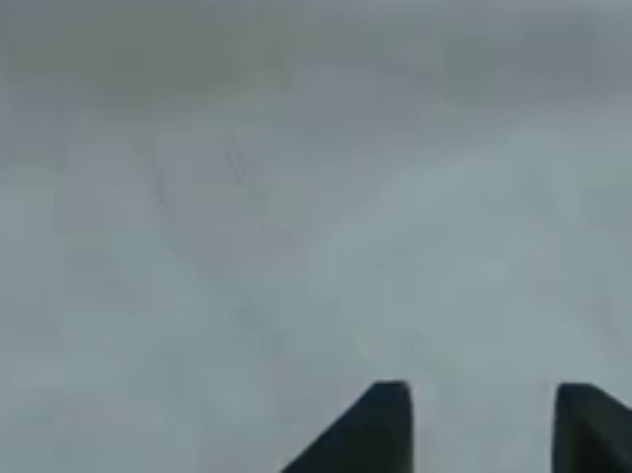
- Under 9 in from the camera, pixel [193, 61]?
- Yes
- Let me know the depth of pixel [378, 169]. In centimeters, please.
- Close to 17.1 cm.
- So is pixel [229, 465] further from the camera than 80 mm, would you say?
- Yes
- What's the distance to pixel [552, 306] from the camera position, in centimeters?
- The depth is 17.5 cm.
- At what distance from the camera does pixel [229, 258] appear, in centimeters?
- It's roughly 15.5 cm from the lens.
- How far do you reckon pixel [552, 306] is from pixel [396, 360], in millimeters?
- I'd say 35 mm.
